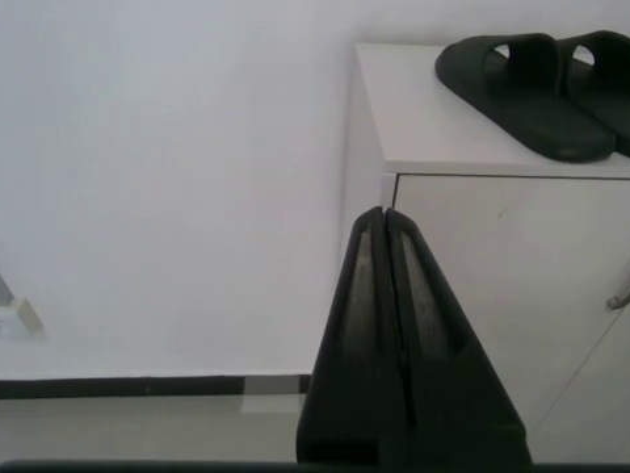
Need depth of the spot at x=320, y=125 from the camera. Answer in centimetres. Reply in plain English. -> The photo places the spot at x=320, y=125 at a depth of 55.4 cm.
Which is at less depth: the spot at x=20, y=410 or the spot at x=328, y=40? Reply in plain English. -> Between the spot at x=20, y=410 and the spot at x=328, y=40, the one closer to the camera is the spot at x=328, y=40.
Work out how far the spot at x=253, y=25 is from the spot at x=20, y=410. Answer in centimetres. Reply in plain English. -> The straight-line distance between the spot at x=253, y=25 and the spot at x=20, y=410 is 88.4 cm.
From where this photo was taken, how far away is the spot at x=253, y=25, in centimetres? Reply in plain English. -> The range from the camera to the spot at x=253, y=25 is 48.9 cm.
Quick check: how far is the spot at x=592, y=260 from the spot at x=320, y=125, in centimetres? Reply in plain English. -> The distance of the spot at x=592, y=260 from the spot at x=320, y=125 is about 35.2 cm.
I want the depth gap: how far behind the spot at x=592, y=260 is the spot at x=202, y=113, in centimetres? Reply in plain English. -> Subtracting the depth of the spot at x=592, y=260 from that of the spot at x=202, y=113 gives 21.3 cm.
